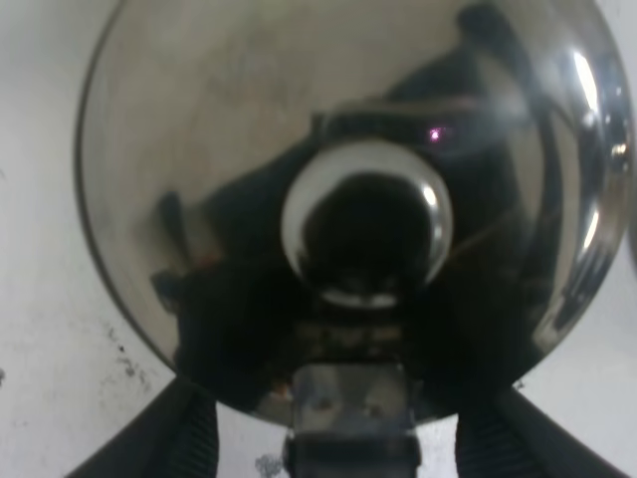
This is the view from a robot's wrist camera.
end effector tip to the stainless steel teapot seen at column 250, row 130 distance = 2.6 inches.
